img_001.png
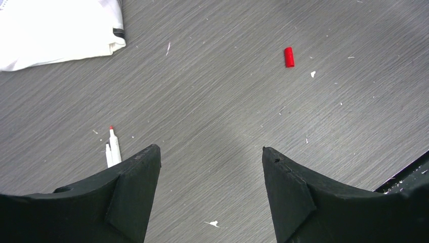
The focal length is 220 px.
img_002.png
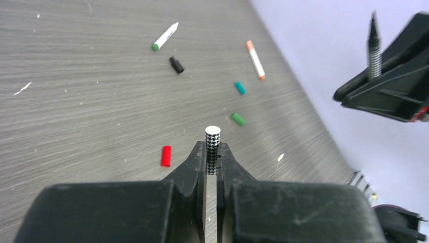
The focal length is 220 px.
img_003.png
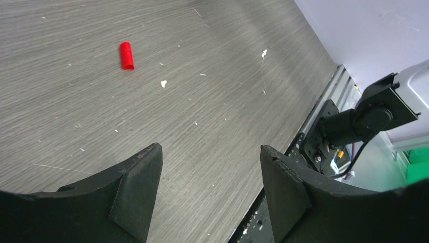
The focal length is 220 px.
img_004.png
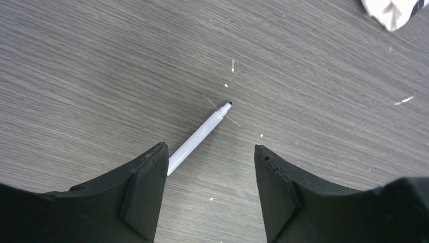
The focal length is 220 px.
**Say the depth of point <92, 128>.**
17.1 centimeters

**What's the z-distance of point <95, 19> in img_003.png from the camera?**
24.2 centimeters

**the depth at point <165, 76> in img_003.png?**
27.2 centimeters

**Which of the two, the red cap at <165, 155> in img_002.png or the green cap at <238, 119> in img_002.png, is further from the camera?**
The green cap

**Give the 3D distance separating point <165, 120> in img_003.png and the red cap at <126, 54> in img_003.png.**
8.4 centimeters

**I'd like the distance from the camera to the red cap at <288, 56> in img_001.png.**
34.3 centimeters

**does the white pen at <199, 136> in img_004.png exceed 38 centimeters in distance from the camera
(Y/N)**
N

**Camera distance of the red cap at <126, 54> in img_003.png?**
24.1 centimeters

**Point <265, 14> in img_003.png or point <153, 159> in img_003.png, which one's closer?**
Point <153, 159> in img_003.png

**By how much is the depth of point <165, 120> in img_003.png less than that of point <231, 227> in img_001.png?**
7.8 centimeters

